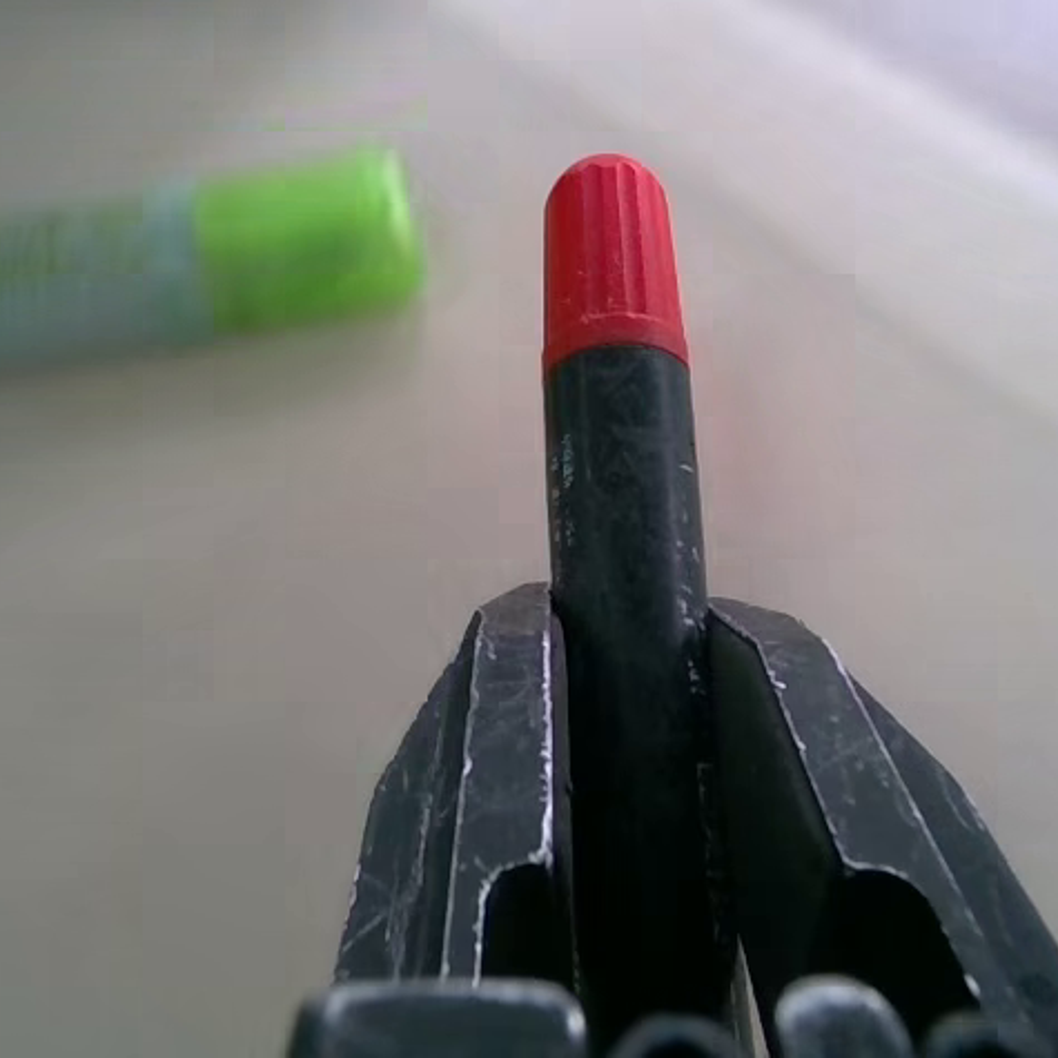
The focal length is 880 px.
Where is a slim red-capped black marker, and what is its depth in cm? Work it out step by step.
Location: (622, 468)
Edges: (556, 603), (704, 593)
Span in pixels = sqrt((704 - 556)^2 + (603 - 593)^2) = 148 px
Real span: about 1.5 cm
Distance = focal length * real span / span in pixels = 880 * 1.5 / 148 = 8.9 cm
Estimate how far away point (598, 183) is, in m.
0.111
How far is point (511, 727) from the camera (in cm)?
6.7
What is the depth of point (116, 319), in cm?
13.9
